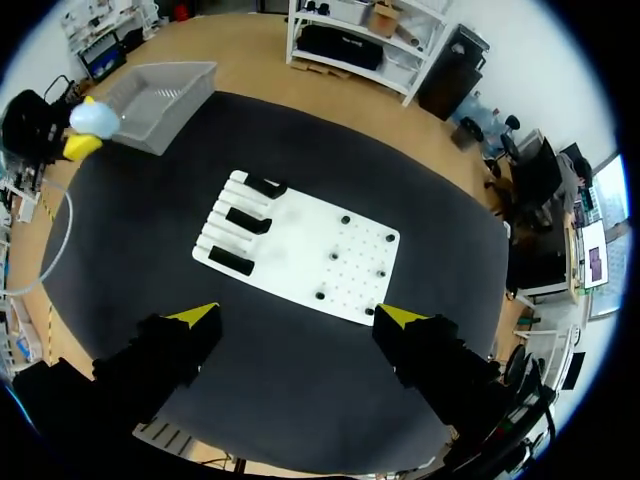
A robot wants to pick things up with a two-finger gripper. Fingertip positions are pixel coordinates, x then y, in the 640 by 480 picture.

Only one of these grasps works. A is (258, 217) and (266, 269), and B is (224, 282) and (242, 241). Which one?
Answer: B

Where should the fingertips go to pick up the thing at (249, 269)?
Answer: [[228, 276], [239, 248]]

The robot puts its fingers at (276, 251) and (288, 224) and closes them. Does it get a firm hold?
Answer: No

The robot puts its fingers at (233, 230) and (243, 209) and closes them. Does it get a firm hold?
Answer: Yes

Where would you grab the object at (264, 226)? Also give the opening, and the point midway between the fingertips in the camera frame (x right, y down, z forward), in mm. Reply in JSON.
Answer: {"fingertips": [[244, 237], [255, 212]], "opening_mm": 42, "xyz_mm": [-82, -13, 300]}

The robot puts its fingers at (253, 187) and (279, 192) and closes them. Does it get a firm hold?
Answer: No

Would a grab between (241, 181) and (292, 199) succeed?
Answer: Yes

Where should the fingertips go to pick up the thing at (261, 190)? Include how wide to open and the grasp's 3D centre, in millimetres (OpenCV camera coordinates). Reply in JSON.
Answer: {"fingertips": [[260, 201], [271, 179]], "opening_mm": 41, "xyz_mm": [-62, -67, 316]}

